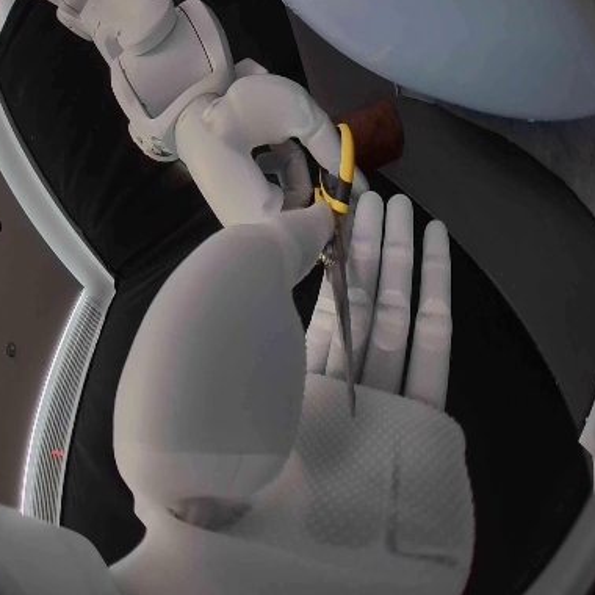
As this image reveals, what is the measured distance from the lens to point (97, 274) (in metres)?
1.07

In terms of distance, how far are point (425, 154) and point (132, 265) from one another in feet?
5.48

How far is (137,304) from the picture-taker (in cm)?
103.1

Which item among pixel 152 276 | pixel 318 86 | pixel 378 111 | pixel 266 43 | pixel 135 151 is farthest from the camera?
pixel 152 276

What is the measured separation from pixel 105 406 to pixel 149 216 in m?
0.92

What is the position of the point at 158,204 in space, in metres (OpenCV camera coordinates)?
(-0.843, -0.443, 1.061)

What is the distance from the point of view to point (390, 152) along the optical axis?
0.892ft

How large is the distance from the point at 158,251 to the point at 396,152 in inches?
55.33

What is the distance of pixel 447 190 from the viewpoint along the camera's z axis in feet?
0.71

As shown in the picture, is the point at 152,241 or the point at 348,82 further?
the point at 152,241

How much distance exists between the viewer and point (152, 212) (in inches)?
42.17

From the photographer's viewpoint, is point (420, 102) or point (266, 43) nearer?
point (420, 102)

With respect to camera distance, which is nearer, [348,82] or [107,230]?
[348,82]

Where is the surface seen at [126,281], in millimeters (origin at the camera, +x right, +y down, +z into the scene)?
(-1264, -69, 1246)

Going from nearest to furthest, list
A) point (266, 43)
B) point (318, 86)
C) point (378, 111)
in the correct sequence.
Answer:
point (378, 111)
point (318, 86)
point (266, 43)

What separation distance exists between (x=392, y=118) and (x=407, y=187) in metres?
0.09

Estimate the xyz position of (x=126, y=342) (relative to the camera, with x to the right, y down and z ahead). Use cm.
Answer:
(-90.9, 21.7, 89.9)

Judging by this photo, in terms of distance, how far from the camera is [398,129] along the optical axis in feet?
0.81

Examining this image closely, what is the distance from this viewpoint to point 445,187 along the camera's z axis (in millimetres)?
218

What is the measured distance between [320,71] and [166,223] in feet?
3.85

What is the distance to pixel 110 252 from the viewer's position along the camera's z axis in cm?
110.8

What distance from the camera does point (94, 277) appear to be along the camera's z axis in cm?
104.8

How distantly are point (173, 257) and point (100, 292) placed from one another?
663 millimetres
